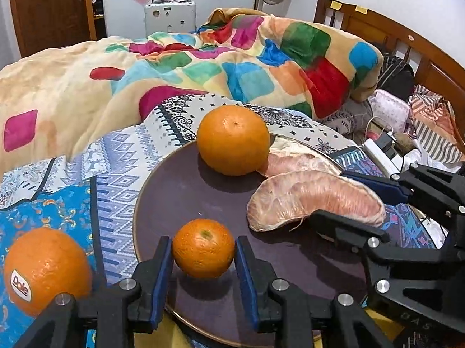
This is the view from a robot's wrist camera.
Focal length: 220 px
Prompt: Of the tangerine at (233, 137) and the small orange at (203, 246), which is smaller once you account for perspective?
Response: small orange

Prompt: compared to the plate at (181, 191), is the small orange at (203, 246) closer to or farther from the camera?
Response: closer

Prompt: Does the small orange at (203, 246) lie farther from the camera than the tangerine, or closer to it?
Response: closer

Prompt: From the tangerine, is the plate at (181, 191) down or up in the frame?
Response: down

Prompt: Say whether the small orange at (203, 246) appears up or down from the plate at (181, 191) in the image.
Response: down

